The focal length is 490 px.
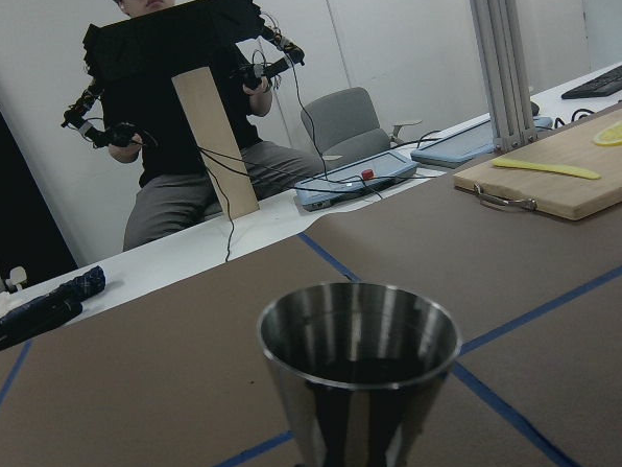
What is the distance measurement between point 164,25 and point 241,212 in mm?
497

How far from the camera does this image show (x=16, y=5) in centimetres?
208.8

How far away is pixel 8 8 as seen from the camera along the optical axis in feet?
6.83

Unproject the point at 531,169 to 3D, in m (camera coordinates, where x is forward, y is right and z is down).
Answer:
(0.643, 0.293, -0.085)

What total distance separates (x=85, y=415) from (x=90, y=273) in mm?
685

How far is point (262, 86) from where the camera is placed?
1.53 m

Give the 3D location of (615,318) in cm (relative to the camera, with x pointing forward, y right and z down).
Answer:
(36.3, 22.9, 6.4)

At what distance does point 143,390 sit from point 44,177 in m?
2.15

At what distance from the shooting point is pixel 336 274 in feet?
1.89

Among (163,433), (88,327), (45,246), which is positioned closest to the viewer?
(163,433)

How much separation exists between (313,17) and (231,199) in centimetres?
163.7

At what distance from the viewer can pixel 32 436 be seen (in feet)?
1.48

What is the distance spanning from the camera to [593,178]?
56.0 centimetres

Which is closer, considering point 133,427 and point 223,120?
point 133,427

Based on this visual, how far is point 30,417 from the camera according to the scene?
1.589ft

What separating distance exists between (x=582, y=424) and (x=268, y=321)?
0.22m

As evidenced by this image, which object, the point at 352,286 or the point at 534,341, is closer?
the point at 352,286

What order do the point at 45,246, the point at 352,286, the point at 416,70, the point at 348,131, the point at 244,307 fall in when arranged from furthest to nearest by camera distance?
the point at 416,70 → the point at 348,131 → the point at 45,246 → the point at 244,307 → the point at 352,286

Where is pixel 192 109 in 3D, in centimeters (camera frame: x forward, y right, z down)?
(123.2, -30.0, -31.5)

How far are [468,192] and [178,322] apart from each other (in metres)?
0.43

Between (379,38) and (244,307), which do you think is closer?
(244,307)

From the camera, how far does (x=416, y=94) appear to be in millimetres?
2858

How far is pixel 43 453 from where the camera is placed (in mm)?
422
